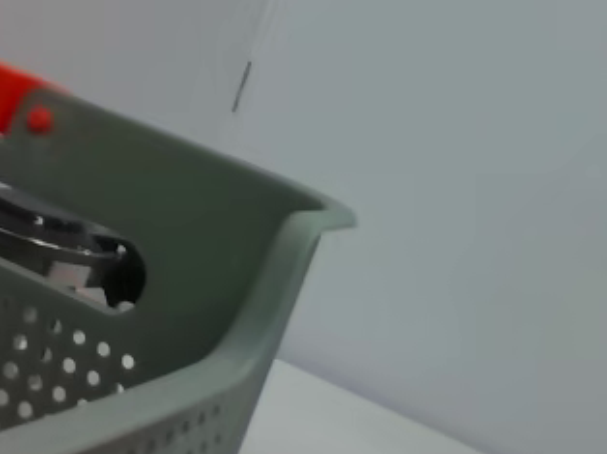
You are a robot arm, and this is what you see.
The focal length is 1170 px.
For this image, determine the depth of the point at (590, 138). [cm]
82.2 cm
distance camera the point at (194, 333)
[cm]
37.2 cm
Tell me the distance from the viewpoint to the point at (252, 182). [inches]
14.3 in
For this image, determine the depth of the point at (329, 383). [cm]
88.5 cm
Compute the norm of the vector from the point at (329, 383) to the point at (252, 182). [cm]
53.9 cm
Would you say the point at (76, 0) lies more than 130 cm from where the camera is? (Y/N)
N
